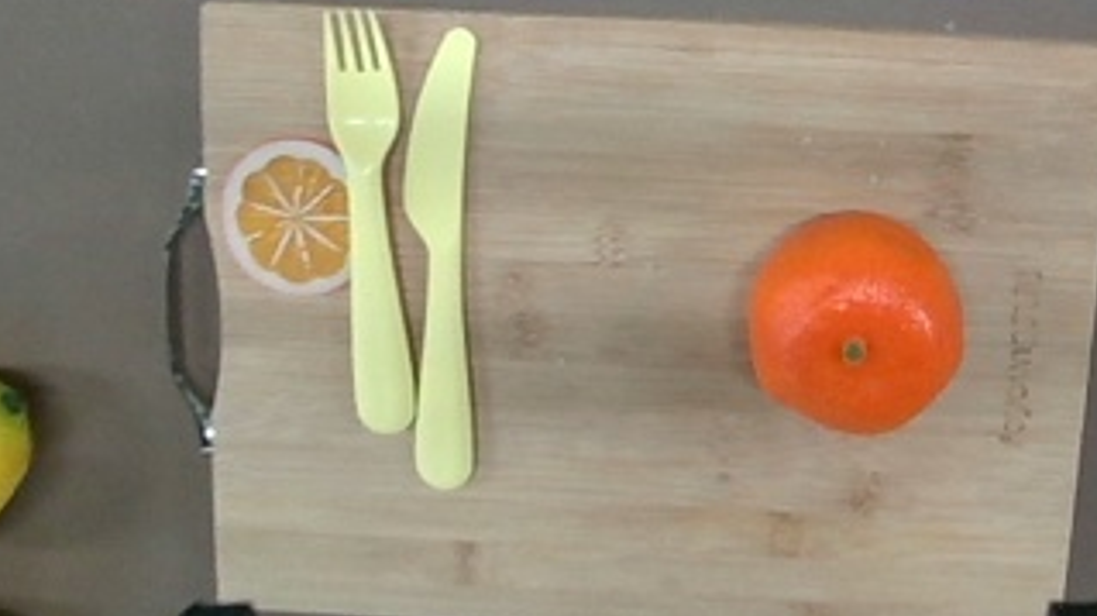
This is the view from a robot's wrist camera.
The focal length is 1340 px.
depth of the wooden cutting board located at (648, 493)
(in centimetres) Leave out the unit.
50.8
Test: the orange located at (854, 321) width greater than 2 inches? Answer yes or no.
yes
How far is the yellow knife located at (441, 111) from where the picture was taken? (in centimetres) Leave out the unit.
47.9
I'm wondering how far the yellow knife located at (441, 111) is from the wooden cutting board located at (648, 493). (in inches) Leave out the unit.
6.5
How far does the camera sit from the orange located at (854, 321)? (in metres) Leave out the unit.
0.437
